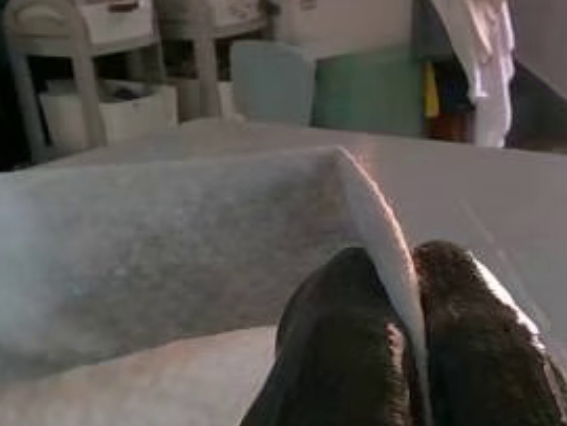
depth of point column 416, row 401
2.7 inches
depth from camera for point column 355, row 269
3.3 inches
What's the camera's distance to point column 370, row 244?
3.5 inches
